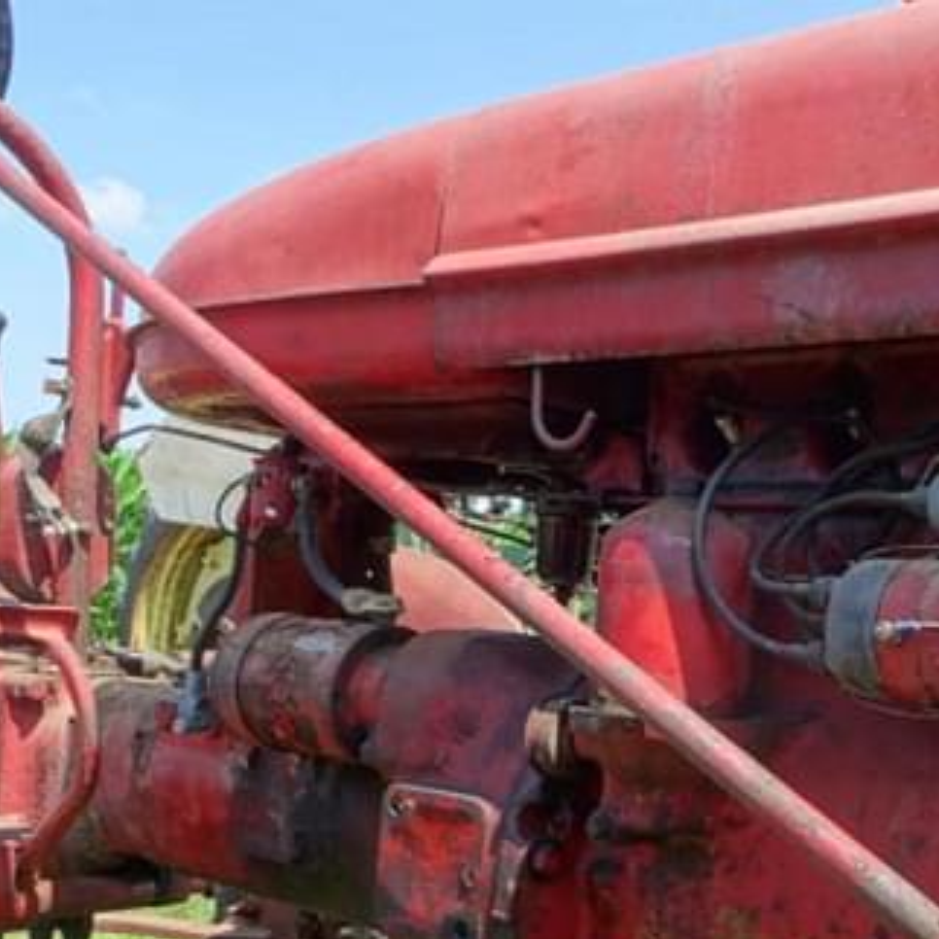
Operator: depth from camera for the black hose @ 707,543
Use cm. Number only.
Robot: 137
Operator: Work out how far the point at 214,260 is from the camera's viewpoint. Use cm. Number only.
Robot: 157
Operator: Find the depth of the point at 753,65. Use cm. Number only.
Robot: 135
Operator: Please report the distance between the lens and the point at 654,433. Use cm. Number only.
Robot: 144
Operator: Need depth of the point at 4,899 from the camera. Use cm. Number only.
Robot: 169
